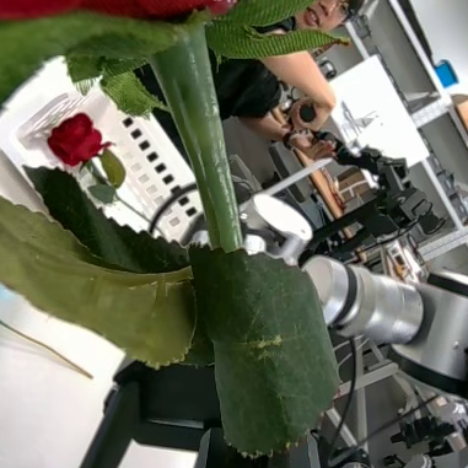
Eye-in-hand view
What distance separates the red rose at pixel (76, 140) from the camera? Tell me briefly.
It's about 28 inches away.
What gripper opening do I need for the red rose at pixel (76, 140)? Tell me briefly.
3 inches wide.
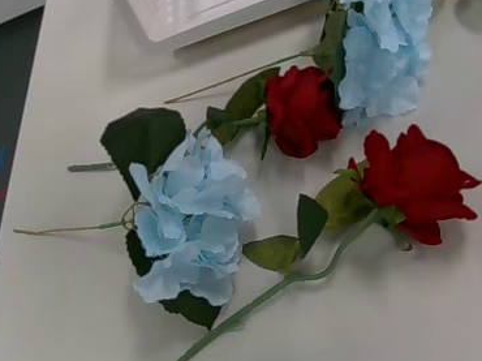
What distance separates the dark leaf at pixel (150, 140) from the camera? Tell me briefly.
It's about 18 inches away.
